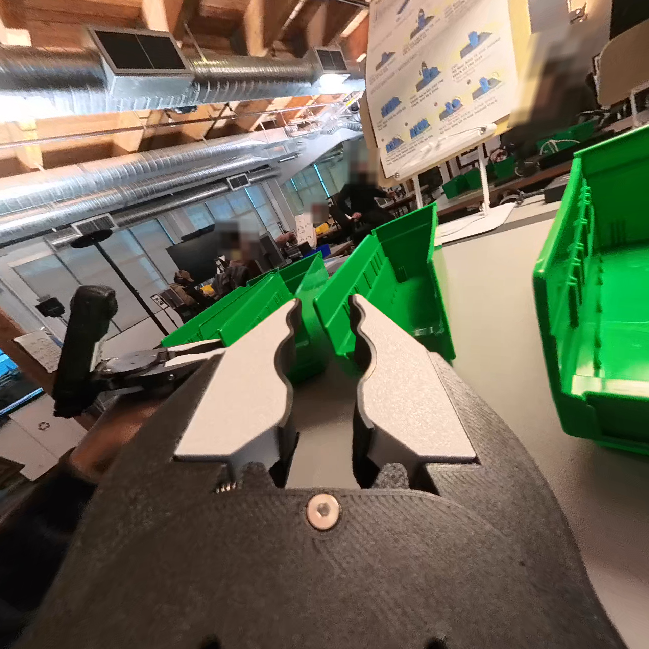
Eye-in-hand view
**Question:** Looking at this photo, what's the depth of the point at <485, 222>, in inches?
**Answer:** Close to 21.7 in.

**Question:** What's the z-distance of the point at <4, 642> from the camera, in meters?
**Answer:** About 0.198 m from the camera.

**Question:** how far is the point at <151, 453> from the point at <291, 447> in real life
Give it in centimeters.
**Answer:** Straight line: 3.4 cm.

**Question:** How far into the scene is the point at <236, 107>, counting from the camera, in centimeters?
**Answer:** Roughly 467.8 cm from the viewpoint.

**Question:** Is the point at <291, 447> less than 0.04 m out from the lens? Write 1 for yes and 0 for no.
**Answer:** 0

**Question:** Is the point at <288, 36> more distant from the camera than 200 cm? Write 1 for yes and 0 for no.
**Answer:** 1

